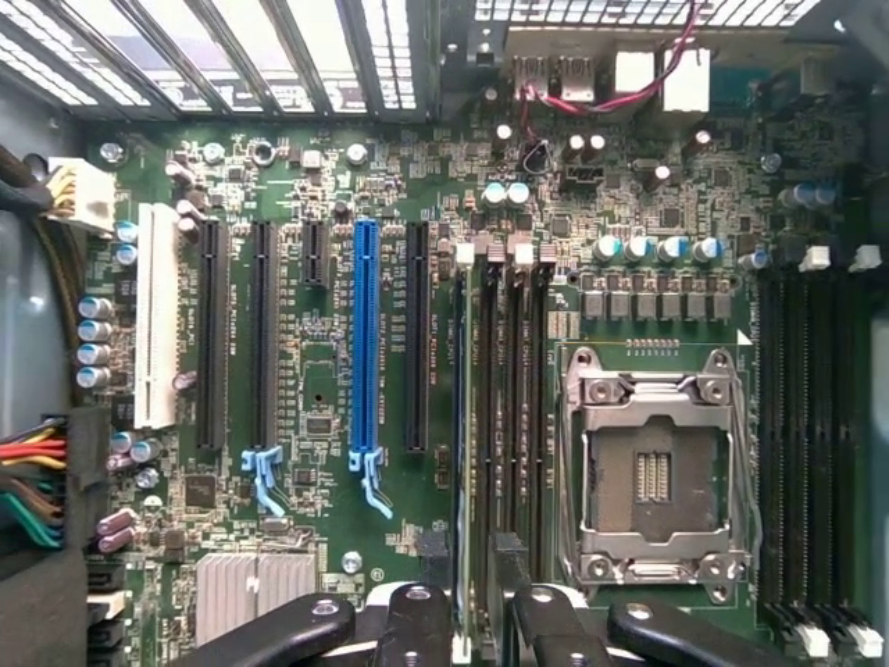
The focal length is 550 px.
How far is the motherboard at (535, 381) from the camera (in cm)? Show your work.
True span: about 31.8 cm
Opposite edges: (88, 392), (864, 373)
Apparent span = sqrt((864 - 88)^2 + (392 - 373)^2) = 776 px
Depth = focal length * true span / apparent span = 550 * 31.8 / 776 = 22.5 cm
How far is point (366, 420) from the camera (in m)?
0.215
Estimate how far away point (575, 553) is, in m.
0.218
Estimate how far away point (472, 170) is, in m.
0.224
